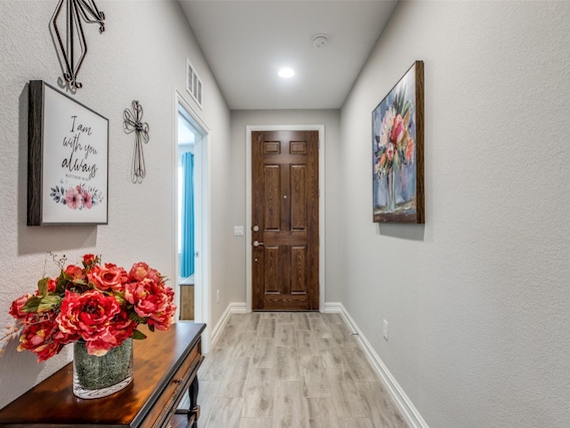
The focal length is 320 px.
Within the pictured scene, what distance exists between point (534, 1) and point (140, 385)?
158 centimetres

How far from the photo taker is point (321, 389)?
224 cm

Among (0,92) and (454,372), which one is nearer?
(0,92)

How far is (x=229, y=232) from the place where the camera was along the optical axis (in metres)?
4.02

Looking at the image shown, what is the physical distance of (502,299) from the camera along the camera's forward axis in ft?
3.59

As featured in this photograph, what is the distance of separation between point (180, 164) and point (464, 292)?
5.44 meters

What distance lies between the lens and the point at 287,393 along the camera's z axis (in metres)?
2.19

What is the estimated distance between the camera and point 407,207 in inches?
72.5

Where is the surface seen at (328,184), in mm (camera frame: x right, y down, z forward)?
(550, -373, 4108)

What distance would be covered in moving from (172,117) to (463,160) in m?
1.64

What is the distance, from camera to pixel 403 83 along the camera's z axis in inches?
75.1

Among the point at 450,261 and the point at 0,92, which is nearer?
the point at 0,92

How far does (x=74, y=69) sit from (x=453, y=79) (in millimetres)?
1497

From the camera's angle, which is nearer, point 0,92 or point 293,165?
point 0,92

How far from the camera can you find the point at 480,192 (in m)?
1.23

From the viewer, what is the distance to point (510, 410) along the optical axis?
1057mm

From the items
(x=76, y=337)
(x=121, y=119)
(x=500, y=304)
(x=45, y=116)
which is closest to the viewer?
(x=76, y=337)

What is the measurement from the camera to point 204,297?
2868 millimetres

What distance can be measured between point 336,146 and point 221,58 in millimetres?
1856

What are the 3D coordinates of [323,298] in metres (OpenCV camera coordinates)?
(0.48, 1.07, 4.09)

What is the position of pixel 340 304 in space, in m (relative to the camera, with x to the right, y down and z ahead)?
(0.70, 1.15, 4.10)

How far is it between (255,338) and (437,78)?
271 cm

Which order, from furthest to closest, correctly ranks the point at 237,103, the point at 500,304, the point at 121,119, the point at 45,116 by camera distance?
the point at 237,103 > the point at 121,119 > the point at 500,304 > the point at 45,116
